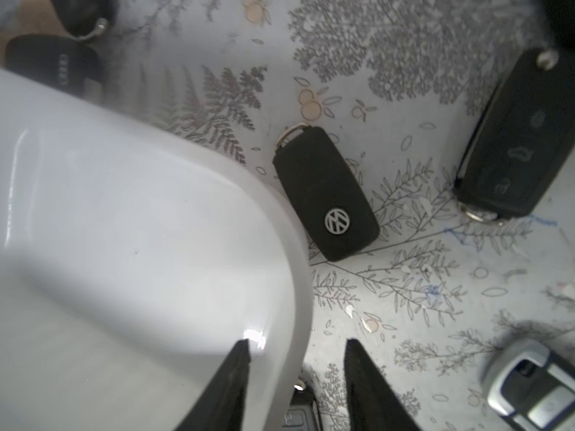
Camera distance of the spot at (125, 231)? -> It's roughly 166 mm from the lens.
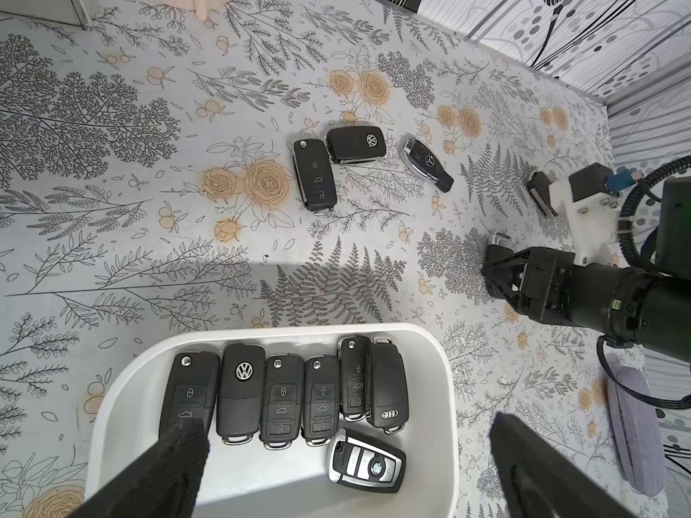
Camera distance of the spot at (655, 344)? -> It's roughly 228 mm from the lens.
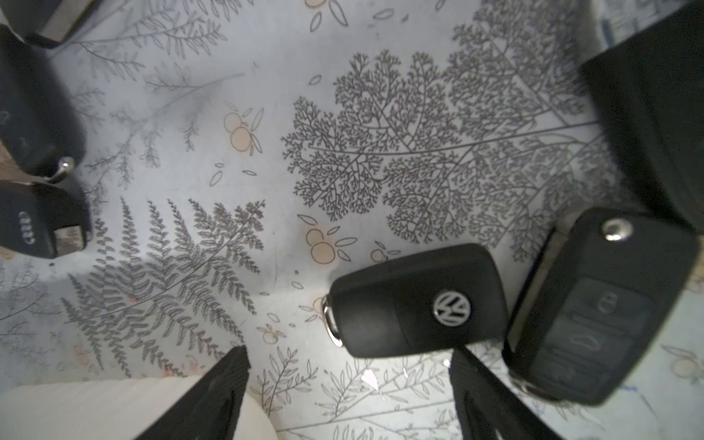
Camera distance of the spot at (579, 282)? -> It's roughly 78 mm from the lens.
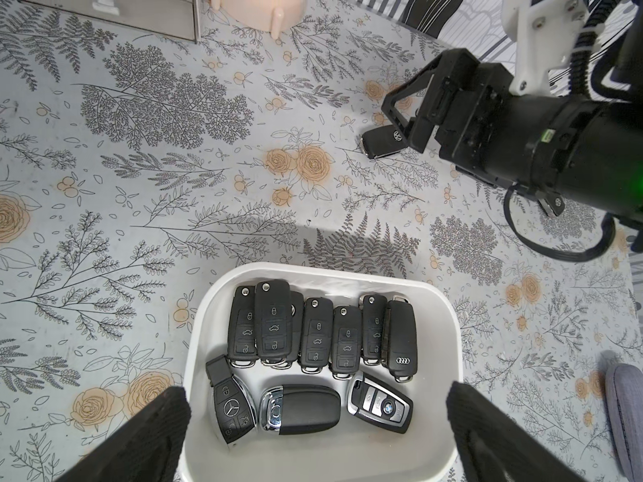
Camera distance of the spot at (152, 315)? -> It's roughly 238 mm from the lens.
